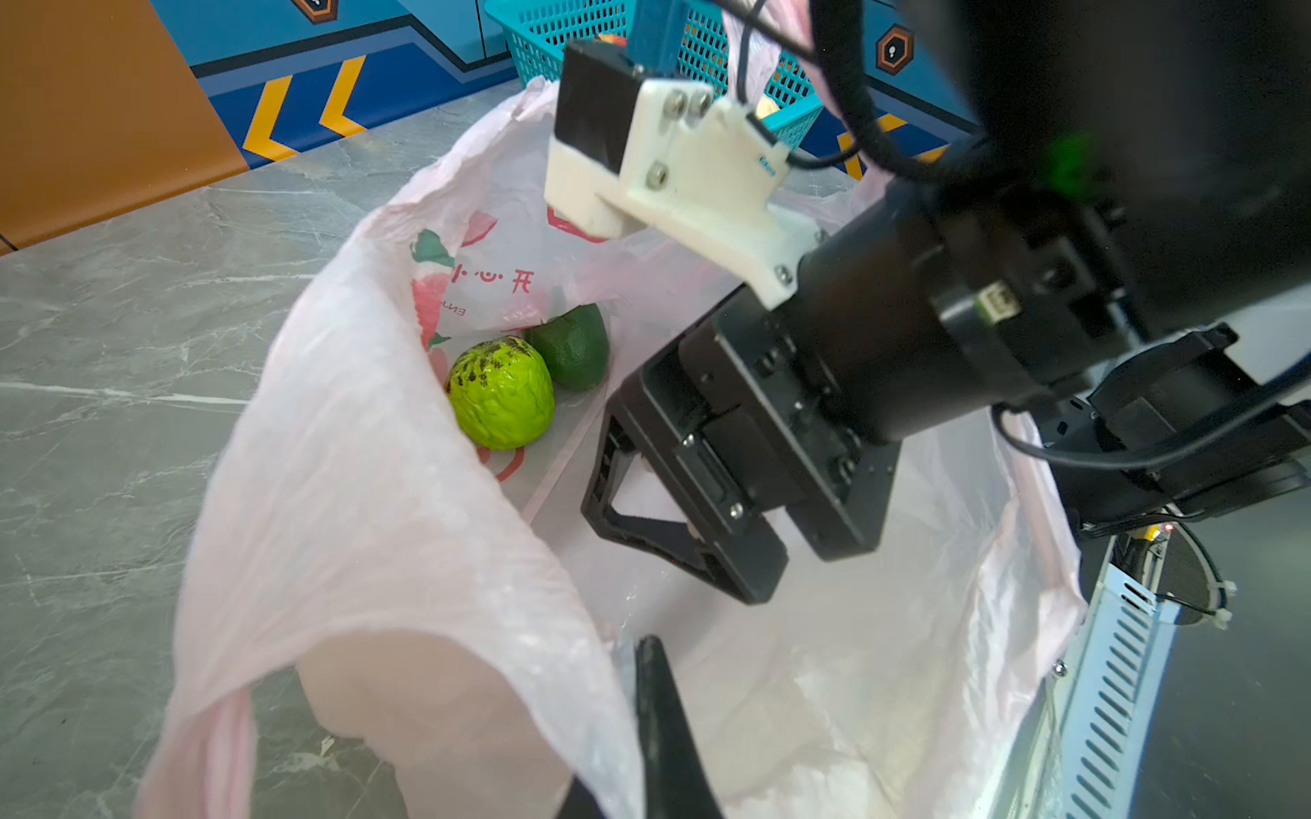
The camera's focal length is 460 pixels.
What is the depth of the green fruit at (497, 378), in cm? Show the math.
Physical size ≈ 6.8 cm
Opposite edges: (484, 343), (521, 445)
Apparent size = sqrt((521 - 484)^2 + (445 - 343)^2) = 109 px
Depth = focal length * physical size / apparent size = 460 * 6.8 / 109 = 28.7 cm
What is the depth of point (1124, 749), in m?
0.276
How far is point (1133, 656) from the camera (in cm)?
30.5
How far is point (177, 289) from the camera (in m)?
0.398
